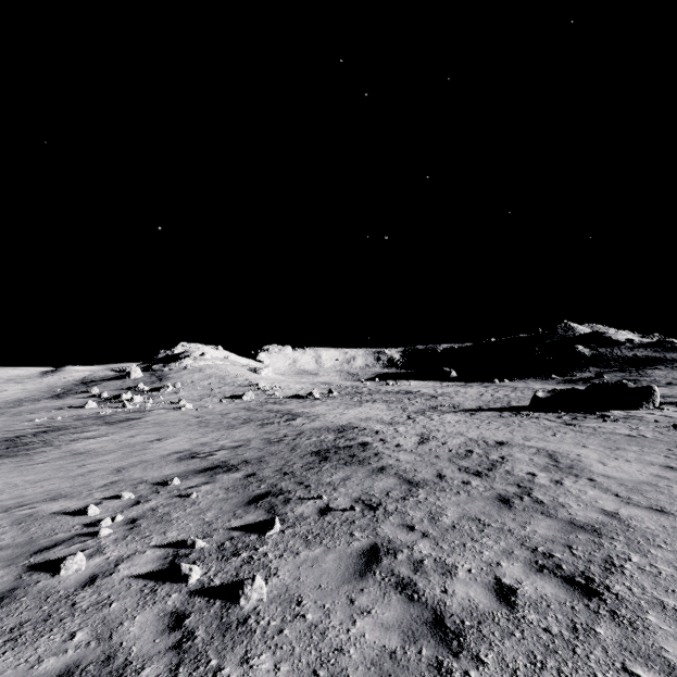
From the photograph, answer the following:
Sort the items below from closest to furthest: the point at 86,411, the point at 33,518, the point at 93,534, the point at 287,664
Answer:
1. the point at 287,664
2. the point at 93,534
3. the point at 33,518
4. the point at 86,411

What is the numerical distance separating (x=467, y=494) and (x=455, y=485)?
32.9 inches

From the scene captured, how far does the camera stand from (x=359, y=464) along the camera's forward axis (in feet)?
39.3

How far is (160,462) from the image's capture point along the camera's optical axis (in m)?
13.3

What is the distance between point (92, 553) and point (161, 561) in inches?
55.0

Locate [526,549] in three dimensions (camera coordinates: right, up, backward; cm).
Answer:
(306, -345, -562)

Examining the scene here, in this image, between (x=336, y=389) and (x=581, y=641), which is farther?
(x=336, y=389)

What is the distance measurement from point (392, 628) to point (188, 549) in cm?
392

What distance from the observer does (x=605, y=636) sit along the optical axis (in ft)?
12.0

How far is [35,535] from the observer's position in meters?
6.88

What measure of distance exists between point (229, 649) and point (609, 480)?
9984mm

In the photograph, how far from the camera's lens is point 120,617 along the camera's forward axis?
4.28 metres

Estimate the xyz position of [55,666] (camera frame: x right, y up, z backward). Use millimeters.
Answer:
(-2873, -3358, -3543)

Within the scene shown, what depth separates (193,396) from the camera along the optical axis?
59192 mm

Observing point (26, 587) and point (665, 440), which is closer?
point (26, 587)

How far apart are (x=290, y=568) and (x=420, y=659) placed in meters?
2.42

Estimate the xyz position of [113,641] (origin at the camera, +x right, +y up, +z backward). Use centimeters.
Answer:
(-250, -339, -387)

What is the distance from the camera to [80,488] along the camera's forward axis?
33.1 ft

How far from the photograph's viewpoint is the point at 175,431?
21.9m

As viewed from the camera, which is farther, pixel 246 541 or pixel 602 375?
pixel 602 375

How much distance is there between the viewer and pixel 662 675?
3.15m

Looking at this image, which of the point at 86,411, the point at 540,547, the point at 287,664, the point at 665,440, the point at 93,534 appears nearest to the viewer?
the point at 287,664

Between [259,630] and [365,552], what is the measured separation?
87.5 inches
